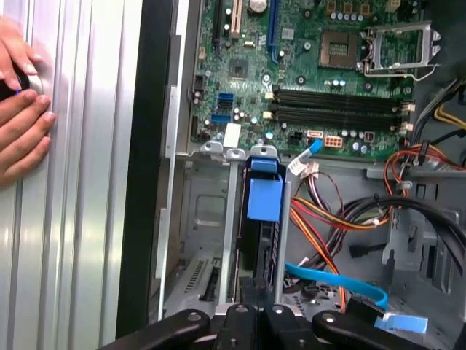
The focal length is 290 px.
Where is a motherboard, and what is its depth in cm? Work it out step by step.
Pixel: (296, 72)
Edge pixels: (193, 80), (415, 80)
Apparent size = 415 − 193 = 222 px
Real size ≈ 24.9 cm
Depth = focal length × real size ÷ apparent size = 290 × 24.9 ÷ 222 = 32.5 cm
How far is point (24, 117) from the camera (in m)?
0.327
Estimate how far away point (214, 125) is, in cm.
32.7
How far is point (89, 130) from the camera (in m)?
0.352
